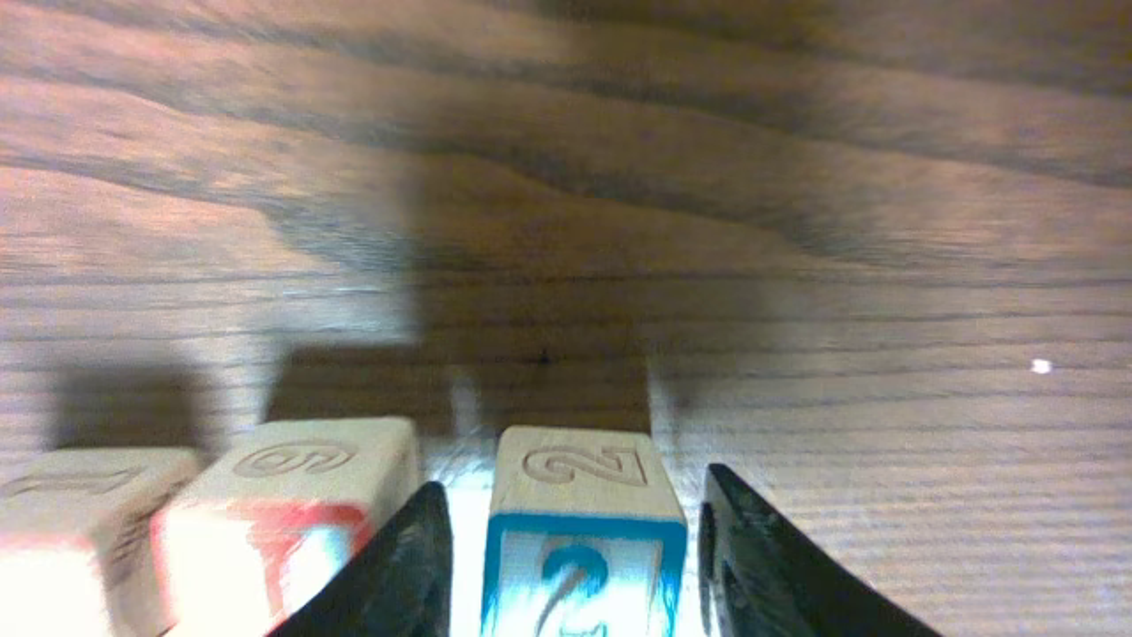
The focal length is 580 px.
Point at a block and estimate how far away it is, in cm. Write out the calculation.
Position in the image: (588, 529)
Opposite edges: (488, 530), (684, 539)
Apparent size = √((684 − 488)² + (539 − 530)²) = 196 px
Real size ≈ 2.9 cm
Depth = focal length × real size ÷ apparent size = 580 × 2.9 ÷ 196 = 8.6 cm
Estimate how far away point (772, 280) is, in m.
0.107
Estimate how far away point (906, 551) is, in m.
0.120
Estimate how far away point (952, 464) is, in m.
0.116
